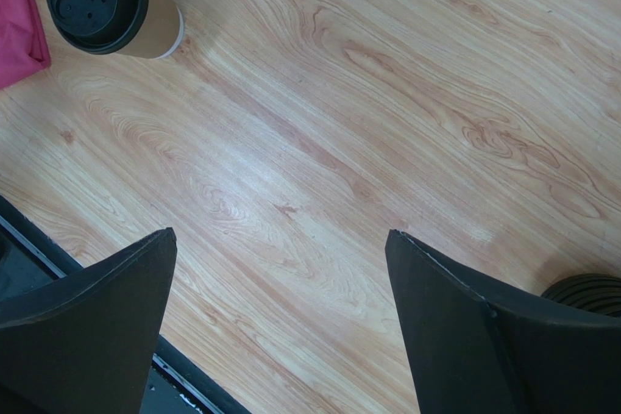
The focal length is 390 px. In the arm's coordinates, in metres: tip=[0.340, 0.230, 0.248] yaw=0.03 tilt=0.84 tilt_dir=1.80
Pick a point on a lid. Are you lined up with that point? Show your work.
Lid: pixel (97, 3)
Spot straight below the gripper: (335, 195)
Offset right in the image ≈ -0.172 m
Offset up in the image ≈ 0.154 m
Image right, in the arm's axes = (cos(yaw), sin(yaw)) = (cos(0.03), sin(0.03)) = (1.000, 0.030)
Image up, in the arm's axes = (-sin(yaw), cos(yaw)) = (-0.030, 1.000)
Move = offset right · image right + offset up · image up = -0.172 · (1.000, 0.030) + 0.154 · (-0.030, 1.000) = (-0.177, 0.149) m
New position = tip + move = (0.340, 0.230) + (-0.177, 0.149) = (0.163, 0.379) m
Length of the move = √((-0.177)² + 0.149²) = 0.231 m
Lined up (within 0.02 m)? 0.231 ≥ 0.02, so no
